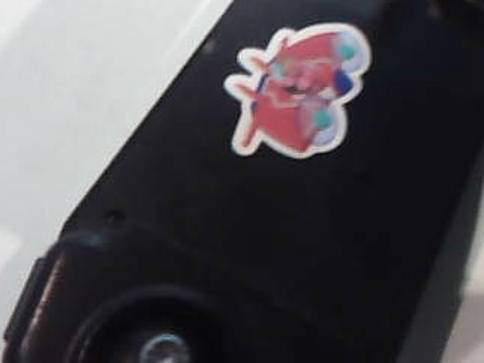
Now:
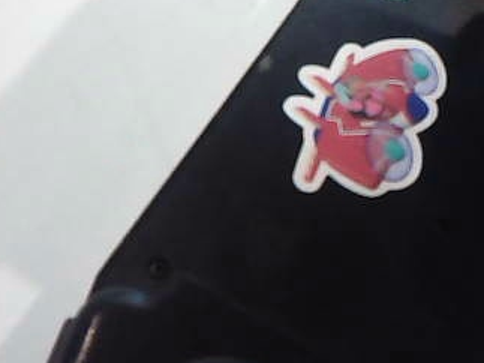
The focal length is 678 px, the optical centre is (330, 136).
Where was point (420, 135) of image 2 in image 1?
[345, 106]
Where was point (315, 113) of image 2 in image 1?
[252, 88]
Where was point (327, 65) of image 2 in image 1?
[263, 47]
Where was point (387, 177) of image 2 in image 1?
[314, 142]
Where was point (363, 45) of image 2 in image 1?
[296, 30]
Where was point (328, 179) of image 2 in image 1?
[263, 144]
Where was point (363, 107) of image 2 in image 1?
[295, 83]
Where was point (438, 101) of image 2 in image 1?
[362, 76]
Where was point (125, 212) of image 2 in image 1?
[90, 173]
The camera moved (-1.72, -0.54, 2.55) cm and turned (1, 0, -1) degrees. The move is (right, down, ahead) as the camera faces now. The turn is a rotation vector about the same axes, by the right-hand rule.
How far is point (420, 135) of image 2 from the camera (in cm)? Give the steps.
Match in image 1: (345, 106)
Lens distortion: small
With the camera's turn undone = (345, 106) rotated by (-1, 0, 1) degrees = (345, 118)
Shift in x = 345 - 420 = -75 px
Pixels from centre = 345 - 330 = 15 px
Depth = (focal length × move right - pixels from centre × move ahead) / shift = (678 × (-1.72) - 15 × 2.55) / (-75) = (-1166.16 - 38.25) / (-75) = -1204.41 / (-75) = 16.1 cm
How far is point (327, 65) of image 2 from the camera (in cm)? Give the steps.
Match in image 1: (263, 47)
Lens distortion: small
With the camera's turn undone = (263, 47) rotated by (-1, 0, 1) degrees = (265, 58)
Shift in x = 265 - 327 = -62 px
Pixels from centre = 265 - 330 = -65 px
Depth = (focal length × move right - pixels from centre × move ahead) / shift = (678 × (-1.72) - (-65) × 2.55) / (-62) = (-1166.16 - (-165.75)) / (-62) = -1000.41 / (-62) = 16.1 cm
